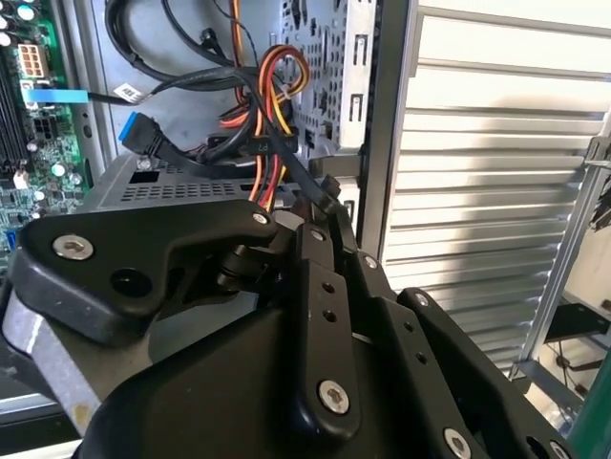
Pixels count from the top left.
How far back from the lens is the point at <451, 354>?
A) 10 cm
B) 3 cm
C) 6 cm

A

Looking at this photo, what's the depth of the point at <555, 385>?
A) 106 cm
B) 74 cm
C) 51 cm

C

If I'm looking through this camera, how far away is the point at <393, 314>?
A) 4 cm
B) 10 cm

B

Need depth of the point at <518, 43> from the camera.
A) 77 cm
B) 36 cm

B

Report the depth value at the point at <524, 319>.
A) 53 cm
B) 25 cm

A

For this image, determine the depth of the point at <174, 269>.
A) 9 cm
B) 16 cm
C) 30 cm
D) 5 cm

A

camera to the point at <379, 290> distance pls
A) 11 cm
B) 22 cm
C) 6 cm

A

